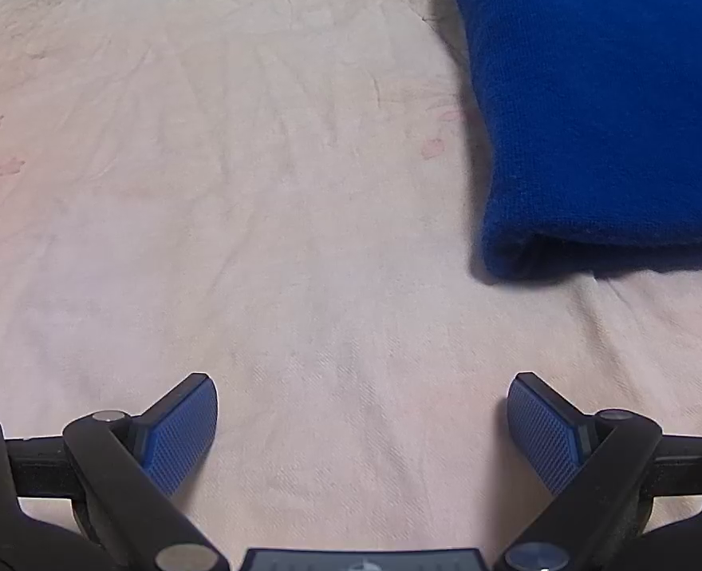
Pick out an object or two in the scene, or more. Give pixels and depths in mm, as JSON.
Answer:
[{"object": "pink bedsheet", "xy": [132, 189], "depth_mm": 246}, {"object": "dark blue knit garment", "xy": [674, 101], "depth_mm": 204}]

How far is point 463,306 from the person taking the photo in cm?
18.5

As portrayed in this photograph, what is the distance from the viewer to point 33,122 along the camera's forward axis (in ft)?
0.980

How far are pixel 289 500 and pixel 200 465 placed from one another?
2.8 centimetres

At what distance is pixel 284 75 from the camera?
0.973 feet

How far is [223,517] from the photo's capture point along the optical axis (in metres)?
0.146

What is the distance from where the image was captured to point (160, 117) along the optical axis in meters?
0.284

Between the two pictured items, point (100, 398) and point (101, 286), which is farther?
point (101, 286)

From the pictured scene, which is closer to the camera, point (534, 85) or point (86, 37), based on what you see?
point (534, 85)

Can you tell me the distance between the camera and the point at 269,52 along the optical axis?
316 millimetres

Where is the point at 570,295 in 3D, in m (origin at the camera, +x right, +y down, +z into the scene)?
(0.069, 0.004, 0.180)

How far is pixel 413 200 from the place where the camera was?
221mm

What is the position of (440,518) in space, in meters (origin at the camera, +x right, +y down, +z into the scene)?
(0.022, 0.058, 0.139)

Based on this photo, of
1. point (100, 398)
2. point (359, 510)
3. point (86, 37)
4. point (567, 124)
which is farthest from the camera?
point (86, 37)

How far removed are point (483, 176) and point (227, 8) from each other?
0.800 feet

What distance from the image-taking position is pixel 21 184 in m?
0.259

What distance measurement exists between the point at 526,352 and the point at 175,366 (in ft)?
0.352

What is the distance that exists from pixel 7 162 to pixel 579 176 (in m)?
0.275
